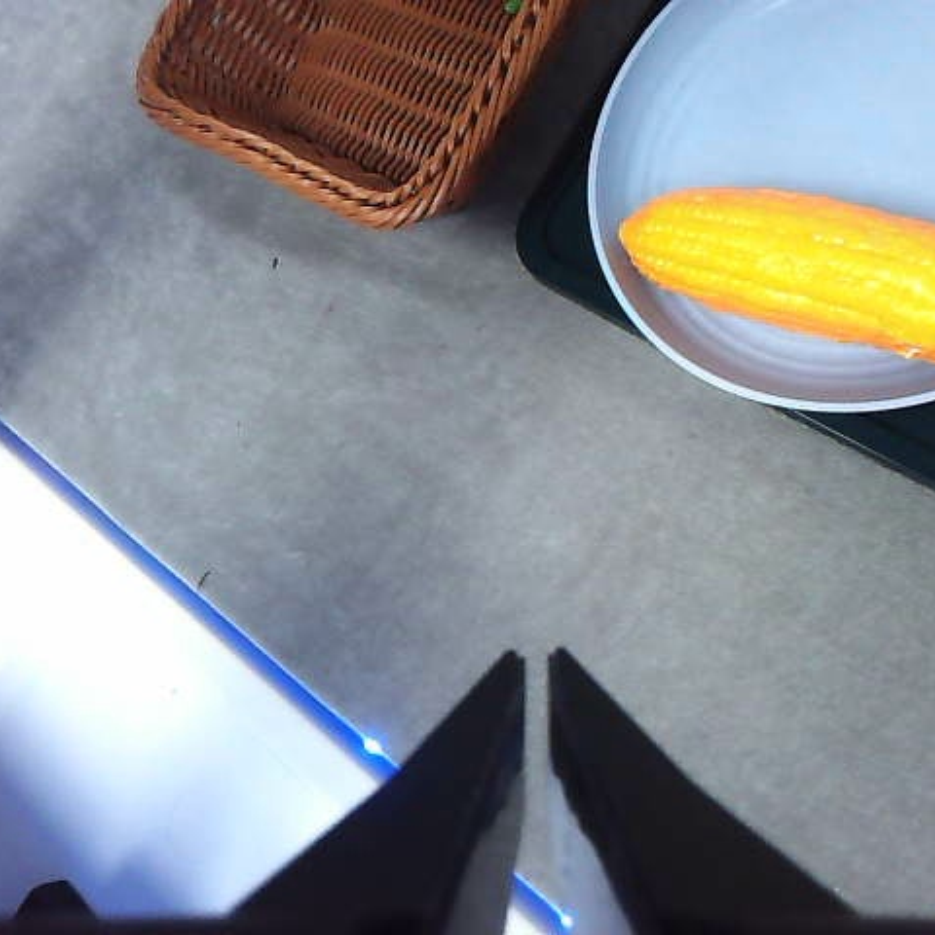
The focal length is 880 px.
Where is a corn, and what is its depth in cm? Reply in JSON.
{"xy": [813, 263], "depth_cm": 29.4}
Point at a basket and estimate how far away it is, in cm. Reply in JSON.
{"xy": [367, 106], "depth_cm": 42.7}
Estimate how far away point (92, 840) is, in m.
0.391
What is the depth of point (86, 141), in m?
0.511
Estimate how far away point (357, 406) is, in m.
0.400
